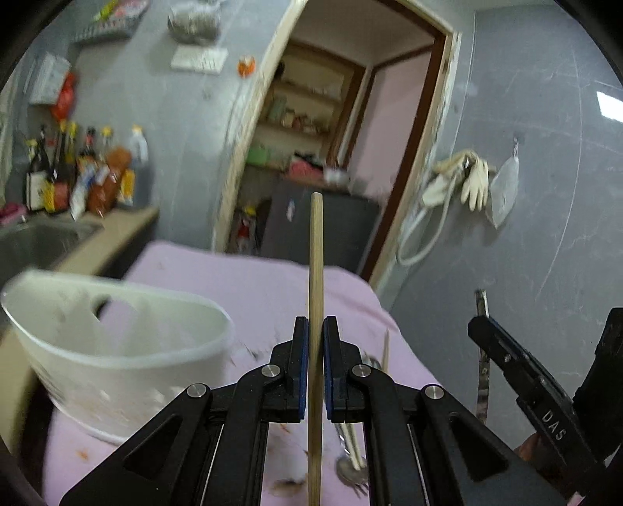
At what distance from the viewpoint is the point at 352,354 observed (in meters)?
0.090

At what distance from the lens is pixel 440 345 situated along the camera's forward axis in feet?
2.723

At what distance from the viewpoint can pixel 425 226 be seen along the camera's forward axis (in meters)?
0.991

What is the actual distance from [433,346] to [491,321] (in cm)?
88.4

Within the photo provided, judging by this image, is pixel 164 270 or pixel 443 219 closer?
pixel 164 270

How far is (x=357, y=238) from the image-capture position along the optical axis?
1405 mm

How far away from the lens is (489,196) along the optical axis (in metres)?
0.655

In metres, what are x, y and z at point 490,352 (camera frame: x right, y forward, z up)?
(0.111, 0.112, -0.056)

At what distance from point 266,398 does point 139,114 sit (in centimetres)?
84.5

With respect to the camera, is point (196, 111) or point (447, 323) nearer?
point (196, 111)

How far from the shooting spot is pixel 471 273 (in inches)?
29.64

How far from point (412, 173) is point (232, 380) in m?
1.015

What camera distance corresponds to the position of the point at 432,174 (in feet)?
2.933

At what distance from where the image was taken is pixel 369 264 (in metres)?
1.152

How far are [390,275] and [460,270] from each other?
0.344 m

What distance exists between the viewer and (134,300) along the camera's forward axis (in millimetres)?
140

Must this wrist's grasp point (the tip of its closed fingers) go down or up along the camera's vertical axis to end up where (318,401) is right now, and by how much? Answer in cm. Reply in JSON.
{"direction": "down", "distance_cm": 3.0}

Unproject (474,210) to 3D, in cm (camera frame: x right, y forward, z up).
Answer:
(62.7, 76.1, 20.4)

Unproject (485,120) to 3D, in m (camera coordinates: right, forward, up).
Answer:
(0.726, 0.670, 0.596)

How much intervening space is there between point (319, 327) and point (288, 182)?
1341 mm

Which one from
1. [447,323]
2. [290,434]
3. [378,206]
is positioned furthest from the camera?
[378,206]

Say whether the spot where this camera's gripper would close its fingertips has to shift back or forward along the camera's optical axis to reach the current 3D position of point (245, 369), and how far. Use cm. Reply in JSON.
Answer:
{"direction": "forward", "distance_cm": 12.1}

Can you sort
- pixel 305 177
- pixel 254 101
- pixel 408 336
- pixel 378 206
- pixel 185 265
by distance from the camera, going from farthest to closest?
pixel 305 177, pixel 378 206, pixel 408 336, pixel 254 101, pixel 185 265

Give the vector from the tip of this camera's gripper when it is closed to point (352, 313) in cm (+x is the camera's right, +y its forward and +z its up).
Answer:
(7.4, 30.1, -5.8)

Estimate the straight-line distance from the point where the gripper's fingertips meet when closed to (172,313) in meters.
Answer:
0.102

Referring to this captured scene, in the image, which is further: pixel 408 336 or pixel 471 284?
pixel 408 336

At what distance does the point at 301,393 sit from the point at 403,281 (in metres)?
1.120
